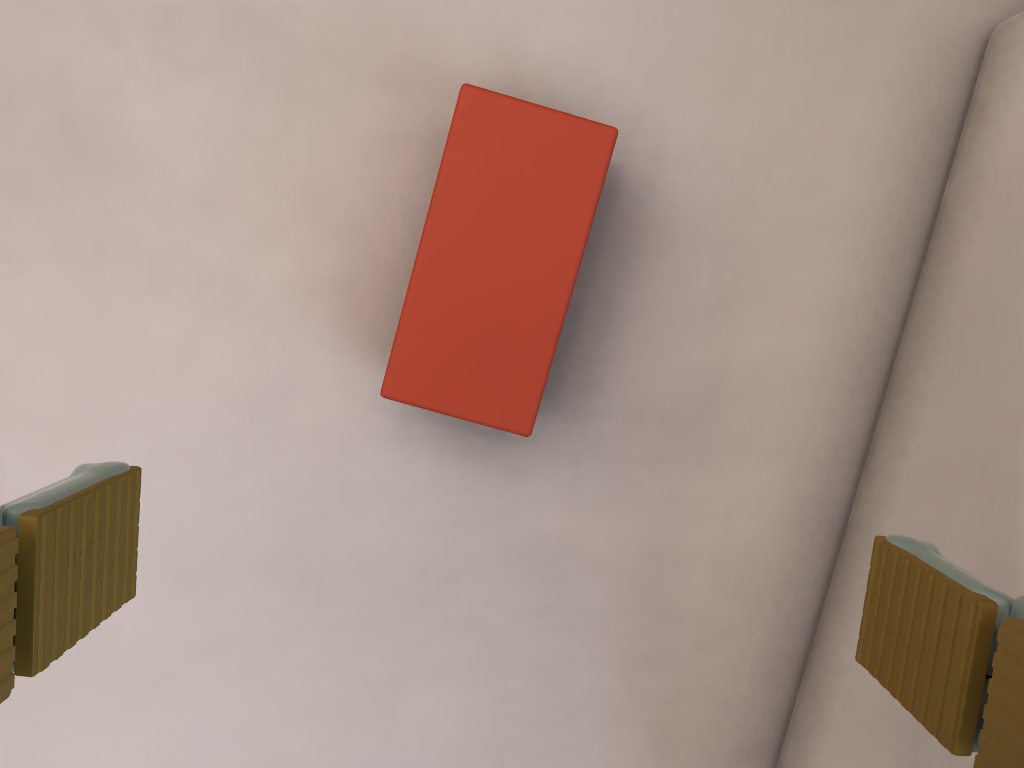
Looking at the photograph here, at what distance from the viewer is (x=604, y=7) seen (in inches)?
13.58

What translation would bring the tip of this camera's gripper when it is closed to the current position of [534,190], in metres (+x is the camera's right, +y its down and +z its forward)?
(0.010, -0.115, 0.100)

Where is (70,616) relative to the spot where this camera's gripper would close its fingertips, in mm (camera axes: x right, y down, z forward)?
(-88, 3, -33)

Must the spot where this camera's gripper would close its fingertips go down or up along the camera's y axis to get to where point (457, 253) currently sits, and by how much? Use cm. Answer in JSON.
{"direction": "up", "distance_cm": 9.2}

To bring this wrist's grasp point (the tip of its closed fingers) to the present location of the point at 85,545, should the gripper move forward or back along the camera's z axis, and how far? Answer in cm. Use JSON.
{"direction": "back", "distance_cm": 2.9}

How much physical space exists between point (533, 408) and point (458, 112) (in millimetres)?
112

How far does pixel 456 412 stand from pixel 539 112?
0.12 metres

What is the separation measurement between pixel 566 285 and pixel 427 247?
53 millimetres

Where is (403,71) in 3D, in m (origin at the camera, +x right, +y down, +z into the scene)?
(-0.047, -0.135, 0.347)

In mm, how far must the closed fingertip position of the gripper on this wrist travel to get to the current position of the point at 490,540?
181

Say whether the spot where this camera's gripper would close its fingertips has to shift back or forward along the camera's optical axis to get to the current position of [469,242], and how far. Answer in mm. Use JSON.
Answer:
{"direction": "forward", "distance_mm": 102}

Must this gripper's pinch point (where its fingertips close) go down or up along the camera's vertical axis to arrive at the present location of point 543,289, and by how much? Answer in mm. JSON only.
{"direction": "up", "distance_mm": 79}

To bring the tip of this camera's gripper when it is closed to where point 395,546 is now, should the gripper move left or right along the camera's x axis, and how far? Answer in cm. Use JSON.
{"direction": "left", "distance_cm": 5.3}

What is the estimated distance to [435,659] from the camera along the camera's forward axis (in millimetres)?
381

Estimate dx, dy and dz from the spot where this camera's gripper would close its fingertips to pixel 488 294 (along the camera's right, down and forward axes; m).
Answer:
(-0.008, -0.077, 0.104)

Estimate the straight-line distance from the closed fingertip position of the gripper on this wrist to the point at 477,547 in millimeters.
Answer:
182

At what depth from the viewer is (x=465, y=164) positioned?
11.56 inches

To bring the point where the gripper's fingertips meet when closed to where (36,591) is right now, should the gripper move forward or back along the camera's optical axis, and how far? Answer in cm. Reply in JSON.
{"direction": "back", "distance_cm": 4.5}

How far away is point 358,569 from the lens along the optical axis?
37.4 cm

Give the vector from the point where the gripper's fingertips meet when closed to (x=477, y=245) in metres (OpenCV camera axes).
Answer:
(-0.012, -0.095, 0.102)
